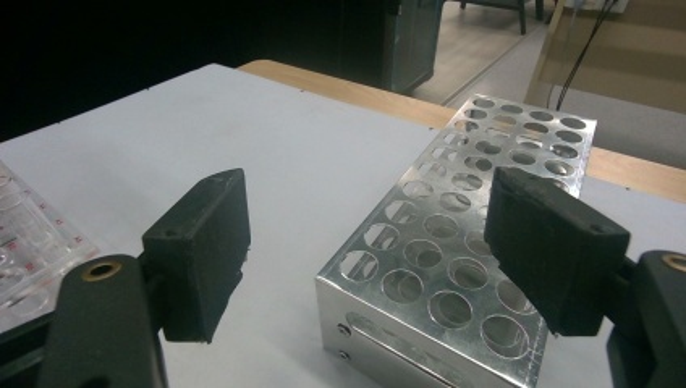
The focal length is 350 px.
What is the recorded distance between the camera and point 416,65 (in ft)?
6.21

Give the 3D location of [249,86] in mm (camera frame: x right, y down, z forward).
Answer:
(-138, -160, 524)

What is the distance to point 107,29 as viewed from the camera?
800 mm

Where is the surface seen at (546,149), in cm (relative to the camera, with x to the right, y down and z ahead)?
(14.6, -3.2, 25.2)

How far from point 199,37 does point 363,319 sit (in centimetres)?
108.5

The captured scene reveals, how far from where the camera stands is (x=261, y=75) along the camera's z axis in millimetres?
604

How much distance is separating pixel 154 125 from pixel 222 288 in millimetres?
426

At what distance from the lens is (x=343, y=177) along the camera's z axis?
1.156ft

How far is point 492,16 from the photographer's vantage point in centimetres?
347.8

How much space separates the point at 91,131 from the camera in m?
0.43

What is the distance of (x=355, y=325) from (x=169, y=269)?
0.423 ft

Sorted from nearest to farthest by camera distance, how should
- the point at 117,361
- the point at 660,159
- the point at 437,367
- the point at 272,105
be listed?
the point at 117,361 → the point at 437,367 → the point at 272,105 → the point at 660,159

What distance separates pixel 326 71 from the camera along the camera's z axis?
1.46m

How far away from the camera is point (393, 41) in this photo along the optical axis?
1532 mm

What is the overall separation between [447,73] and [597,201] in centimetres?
226.5

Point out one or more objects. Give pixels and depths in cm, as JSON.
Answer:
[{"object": "metal rack", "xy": [470, 243], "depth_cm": 18.6}]

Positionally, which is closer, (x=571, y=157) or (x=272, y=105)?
(x=571, y=157)

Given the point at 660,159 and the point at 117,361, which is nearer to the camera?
the point at 117,361
